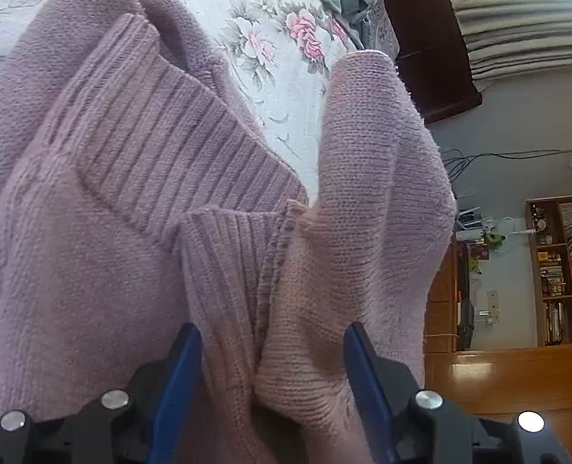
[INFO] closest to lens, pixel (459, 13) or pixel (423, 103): pixel (459, 13)
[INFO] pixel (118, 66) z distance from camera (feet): 0.4
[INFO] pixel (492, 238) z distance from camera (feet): 8.3
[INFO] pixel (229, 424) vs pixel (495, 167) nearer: pixel (229, 424)
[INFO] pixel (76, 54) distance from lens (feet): 0.4
